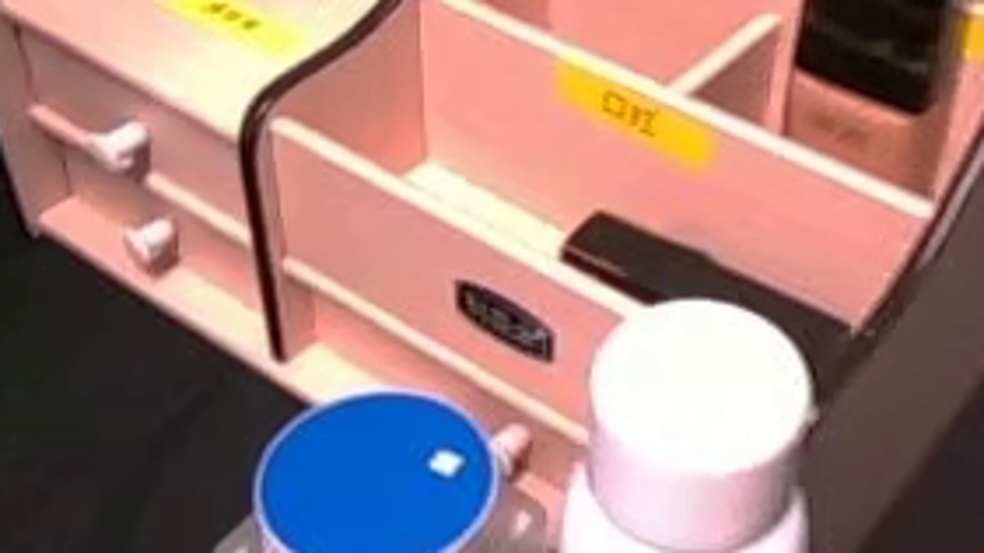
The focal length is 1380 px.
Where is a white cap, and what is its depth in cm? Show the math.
Location: (698, 390)
Endpoints: (694, 551), (703, 303)
Size in pixels = √((703 - 694)² + (551 - 303)²) = 248 px
True size ≈ 4.0 cm
Distance from the camera = focal length · true size / size in pixels = 1380 · 4.0 / 248 = 22.3 cm
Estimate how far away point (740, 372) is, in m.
0.22
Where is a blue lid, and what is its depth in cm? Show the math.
Location: (379, 481)
Endpoints: (257, 483), (495, 483)
Size in pixels = 495 - 257 = 238 px
True size ≈ 5.3 cm
Distance from the camera = focal length · true size / size in pixels = 1380 · 5.3 / 238 = 30.7 cm
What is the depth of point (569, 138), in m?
0.37
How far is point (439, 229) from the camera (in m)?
0.33
